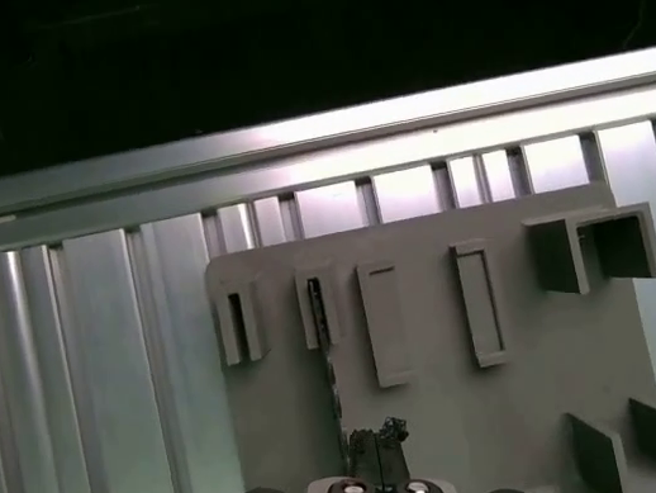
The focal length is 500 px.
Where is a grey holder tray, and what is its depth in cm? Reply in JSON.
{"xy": [514, 378], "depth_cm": 24.5}
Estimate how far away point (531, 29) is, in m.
1.035
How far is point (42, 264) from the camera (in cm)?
24.8
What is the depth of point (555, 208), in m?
0.250
